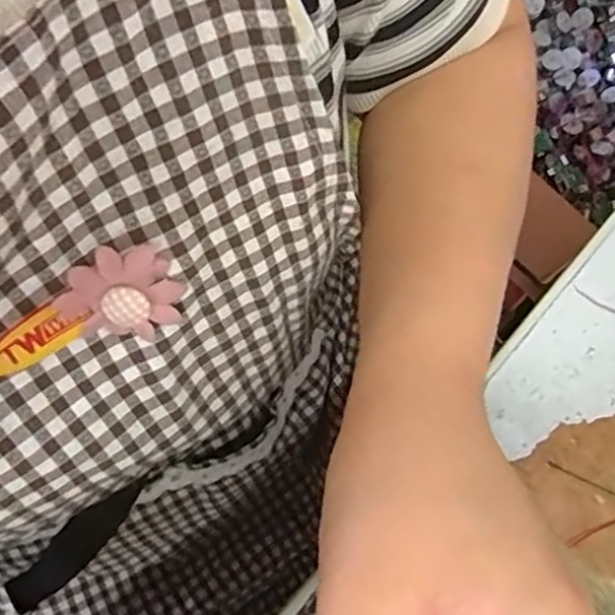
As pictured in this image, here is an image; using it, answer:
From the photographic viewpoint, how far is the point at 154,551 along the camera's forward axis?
39.5cm

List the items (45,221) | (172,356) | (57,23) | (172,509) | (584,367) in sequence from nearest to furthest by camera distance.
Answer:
(57,23)
(45,221)
(172,356)
(584,367)
(172,509)

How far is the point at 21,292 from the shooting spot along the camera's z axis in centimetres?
19.3

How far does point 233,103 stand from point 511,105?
0.476ft

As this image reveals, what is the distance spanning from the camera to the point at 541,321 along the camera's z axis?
10.66 inches

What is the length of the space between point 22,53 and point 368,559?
144mm

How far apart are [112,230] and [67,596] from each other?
11.85 inches

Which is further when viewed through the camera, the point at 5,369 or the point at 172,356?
the point at 172,356

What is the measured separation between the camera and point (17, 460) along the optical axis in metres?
0.211

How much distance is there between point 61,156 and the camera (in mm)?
177

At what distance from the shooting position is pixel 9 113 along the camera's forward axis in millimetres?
154

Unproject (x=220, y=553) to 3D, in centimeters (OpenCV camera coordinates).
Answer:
(-5.9, 17.0, 43.2)

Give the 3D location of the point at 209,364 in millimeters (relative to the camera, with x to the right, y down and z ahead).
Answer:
(-37, 22, 242)

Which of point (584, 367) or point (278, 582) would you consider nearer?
point (584, 367)

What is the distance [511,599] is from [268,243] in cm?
13.7

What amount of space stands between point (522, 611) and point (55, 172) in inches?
6.47

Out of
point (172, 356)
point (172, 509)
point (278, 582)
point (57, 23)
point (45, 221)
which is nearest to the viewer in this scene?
point (57, 23)

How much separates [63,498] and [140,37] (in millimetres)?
158

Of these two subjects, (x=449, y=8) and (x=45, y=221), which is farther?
(x=449, y=8)

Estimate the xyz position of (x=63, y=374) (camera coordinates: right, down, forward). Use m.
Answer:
(-0.081, 0.023, 0.217)

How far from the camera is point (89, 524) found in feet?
1.138

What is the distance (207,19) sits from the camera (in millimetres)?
175

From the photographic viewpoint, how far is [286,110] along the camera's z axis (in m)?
0.200
